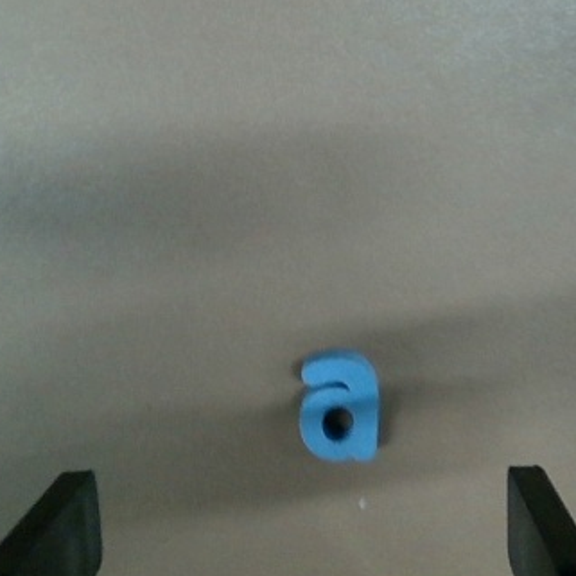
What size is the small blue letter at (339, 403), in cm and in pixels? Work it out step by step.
Physical span ~ 3.4 cm
Endpoints: (339, 350), (339, 460)
Span in the image = 460 - 350 = 110 px
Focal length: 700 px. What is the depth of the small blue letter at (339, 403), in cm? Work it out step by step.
Depth = focal length * physical span / span in the image = 700 * 3.4 / 110 = 21.6 cm
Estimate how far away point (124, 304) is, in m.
0.212
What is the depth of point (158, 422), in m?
0.219
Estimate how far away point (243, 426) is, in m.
0.219
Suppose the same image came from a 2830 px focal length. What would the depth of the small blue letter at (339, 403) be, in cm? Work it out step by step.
Depth = focal length * physical span / span in the image = 2830 * 3.4 / 110 = 87.5 cm
